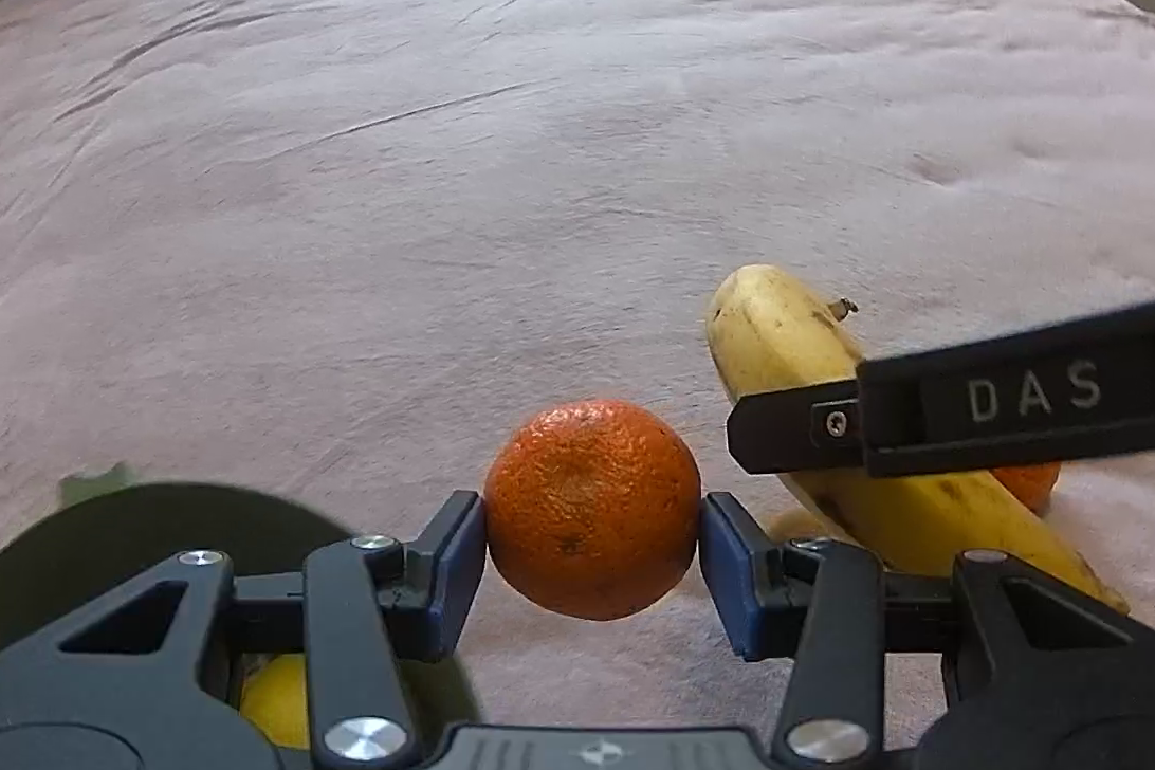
For the banana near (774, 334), the stationary target, which direction must the small orange fruit near (592, 496) be moved horizontally in the image? Answer: Right
Is the small orange fruit near (592, 496) too wide to fit between gripper fingers opened all the way to 1.7cm? True or false? Answer: True
Should the banana go down or up in the frame in order to reach the small orange fruit near (592, 496)? Answer: Down
